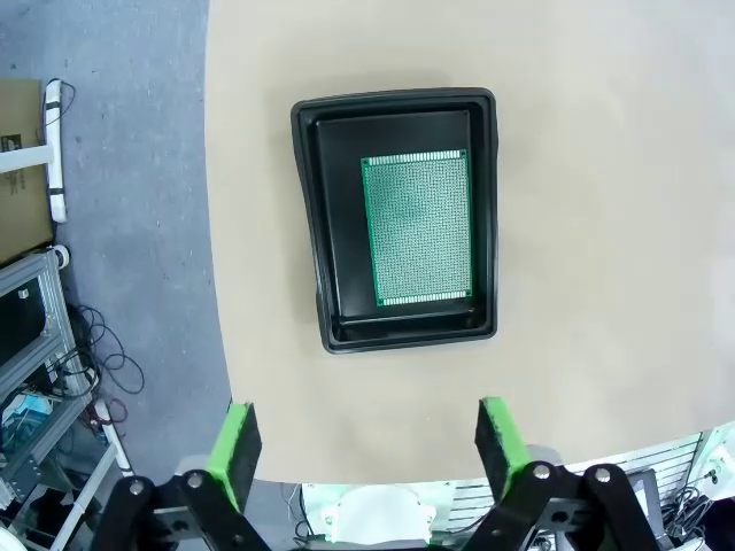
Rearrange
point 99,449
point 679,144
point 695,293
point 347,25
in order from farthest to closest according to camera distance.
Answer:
1. point 99,449
2. point 695,293
3. point 679,144
4. point 347,25

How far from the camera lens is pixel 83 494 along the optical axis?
119.4cm

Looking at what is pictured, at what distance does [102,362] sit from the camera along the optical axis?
1345mm

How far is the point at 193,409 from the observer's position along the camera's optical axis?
1418 mm

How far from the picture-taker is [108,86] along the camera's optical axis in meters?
1.003

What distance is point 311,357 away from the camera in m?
0.357

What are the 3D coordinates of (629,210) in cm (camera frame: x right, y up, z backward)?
(23.4, 6.3, -31.4)

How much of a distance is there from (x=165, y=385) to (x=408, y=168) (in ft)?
4.630

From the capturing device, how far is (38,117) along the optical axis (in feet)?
3.188

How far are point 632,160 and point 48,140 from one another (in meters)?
1.487

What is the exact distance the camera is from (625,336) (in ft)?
1.180

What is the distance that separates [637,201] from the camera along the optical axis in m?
0.311

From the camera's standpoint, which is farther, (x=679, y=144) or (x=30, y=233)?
(x=30, y=233)

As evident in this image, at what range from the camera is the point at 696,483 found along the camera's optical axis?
2.107 feet

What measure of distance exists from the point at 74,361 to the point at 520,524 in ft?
5.154

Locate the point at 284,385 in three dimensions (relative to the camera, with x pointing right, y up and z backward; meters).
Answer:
(-0.076, -0.095, -0.366)

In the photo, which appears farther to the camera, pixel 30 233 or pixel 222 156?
pixel 30 233

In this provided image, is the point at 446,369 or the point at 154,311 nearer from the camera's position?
the point at 446,369

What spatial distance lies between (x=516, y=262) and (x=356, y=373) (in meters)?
0.169

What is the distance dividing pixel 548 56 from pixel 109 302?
57.42 inches

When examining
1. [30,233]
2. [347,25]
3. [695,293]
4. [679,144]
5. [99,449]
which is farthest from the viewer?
[99,449]

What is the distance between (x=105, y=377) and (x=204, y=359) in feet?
1.577

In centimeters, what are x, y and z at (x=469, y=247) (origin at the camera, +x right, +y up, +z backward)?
(8.0, 2.7, -32.0)
